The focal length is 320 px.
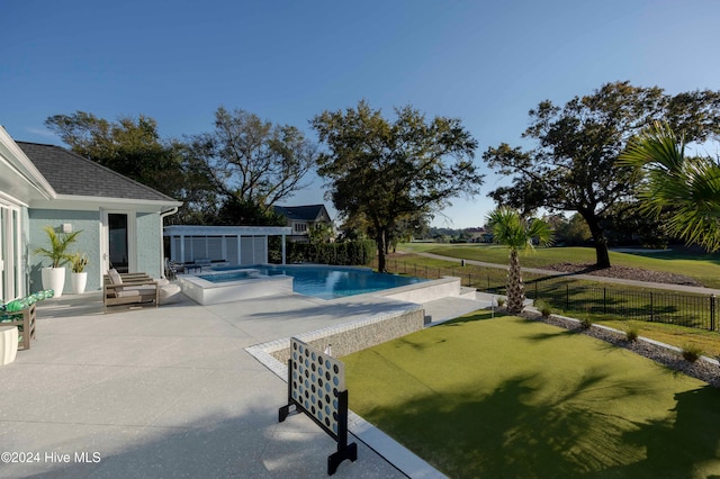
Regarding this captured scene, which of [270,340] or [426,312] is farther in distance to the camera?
[426,312]

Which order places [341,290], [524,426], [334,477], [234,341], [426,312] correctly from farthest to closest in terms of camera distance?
[341,290] → [426,312] → [234,341] → [524,426] → [334,477]

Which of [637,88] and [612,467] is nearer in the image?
[612,467]

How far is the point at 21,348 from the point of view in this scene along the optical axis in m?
4.90

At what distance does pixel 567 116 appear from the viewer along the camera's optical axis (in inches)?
749

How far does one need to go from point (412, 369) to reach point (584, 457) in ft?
9.24

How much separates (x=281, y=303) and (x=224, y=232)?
14.1 meters

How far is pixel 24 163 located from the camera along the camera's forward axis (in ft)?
15.3

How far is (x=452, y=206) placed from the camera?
22469mm

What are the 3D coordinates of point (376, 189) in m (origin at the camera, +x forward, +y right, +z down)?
(20.59, 1.06, -3.25)

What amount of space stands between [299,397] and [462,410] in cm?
244

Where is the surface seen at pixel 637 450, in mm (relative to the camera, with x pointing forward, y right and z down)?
(3535, 3089, 2349)

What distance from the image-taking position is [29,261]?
28.9ft

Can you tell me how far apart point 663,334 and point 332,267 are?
1724cm

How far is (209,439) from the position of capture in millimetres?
2891

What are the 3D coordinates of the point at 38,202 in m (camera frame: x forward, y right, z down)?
(8.96, -9.07, -1.03)

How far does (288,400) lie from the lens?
3.28 metres

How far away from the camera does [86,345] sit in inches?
203

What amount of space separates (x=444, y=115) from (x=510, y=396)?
19356 mm

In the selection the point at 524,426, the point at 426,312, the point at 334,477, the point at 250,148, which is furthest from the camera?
the point at 250,148

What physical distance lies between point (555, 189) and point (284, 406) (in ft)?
68.9

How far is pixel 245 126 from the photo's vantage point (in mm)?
29266

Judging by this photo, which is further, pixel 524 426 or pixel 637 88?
pixel 637 88
